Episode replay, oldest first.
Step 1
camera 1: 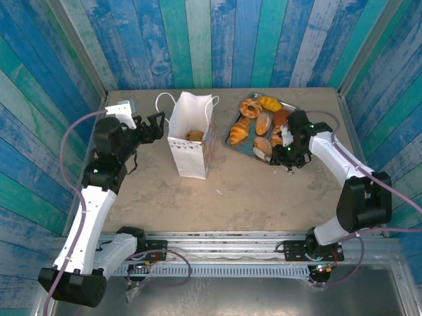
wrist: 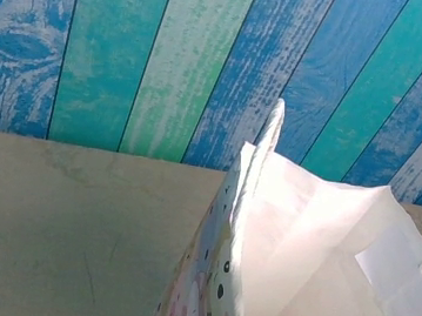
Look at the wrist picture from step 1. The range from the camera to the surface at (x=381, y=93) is 67.1 centimeters.
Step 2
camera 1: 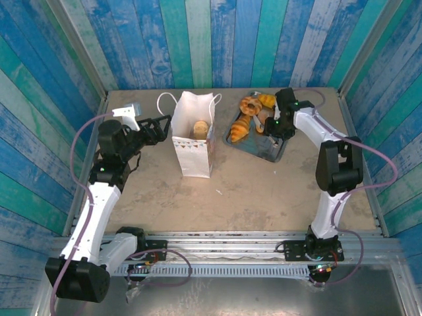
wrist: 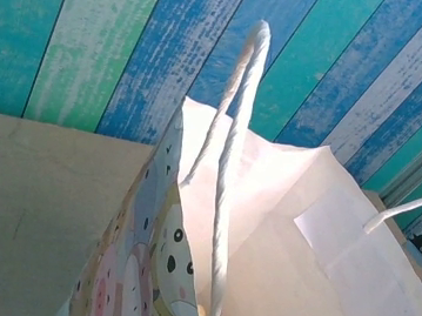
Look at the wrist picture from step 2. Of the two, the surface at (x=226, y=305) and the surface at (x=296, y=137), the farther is the surface at (x=296, y=137).
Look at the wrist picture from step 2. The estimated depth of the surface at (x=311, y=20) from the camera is 61.7 centimeters.
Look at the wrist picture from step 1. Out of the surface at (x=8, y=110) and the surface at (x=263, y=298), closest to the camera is the surface at (x=263, y=298).
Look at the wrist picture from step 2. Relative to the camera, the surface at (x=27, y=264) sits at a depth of 43.1 centimeters.
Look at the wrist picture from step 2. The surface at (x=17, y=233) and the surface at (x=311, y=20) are 44.4 centimeters apart.
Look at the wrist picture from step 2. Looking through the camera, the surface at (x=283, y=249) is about 31.4 centimeters away.
